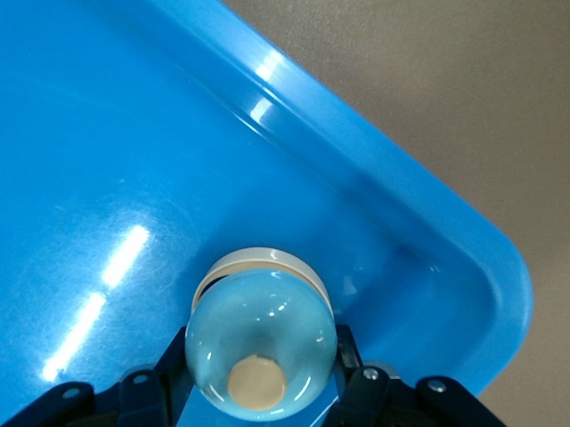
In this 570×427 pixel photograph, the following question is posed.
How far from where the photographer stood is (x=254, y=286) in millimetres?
118

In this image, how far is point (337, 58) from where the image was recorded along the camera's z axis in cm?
13.9

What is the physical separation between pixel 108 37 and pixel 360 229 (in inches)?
5.04

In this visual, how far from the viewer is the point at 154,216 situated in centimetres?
14.7

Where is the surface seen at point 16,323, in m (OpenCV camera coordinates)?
(-0.123, 0.050, 0.156)

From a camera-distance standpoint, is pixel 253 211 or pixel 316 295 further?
pixel 253 211

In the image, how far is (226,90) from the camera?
0.420ft

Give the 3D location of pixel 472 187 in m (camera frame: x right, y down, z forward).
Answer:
(0.080, -0.012, 0.148)

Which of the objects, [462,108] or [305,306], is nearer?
[305,306]

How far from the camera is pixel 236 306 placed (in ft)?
0.379

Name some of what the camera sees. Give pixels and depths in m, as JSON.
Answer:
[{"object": "light-blue bell", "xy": [264, 342], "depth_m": 0.112}]

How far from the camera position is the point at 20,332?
0.514 ft

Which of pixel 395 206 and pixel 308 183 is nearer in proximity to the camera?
pixel 395 206

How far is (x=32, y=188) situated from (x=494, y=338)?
0.195m

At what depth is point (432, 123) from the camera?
0.144 m

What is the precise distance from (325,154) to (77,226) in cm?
11.0

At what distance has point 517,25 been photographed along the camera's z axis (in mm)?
137

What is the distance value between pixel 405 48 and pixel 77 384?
0.554ft
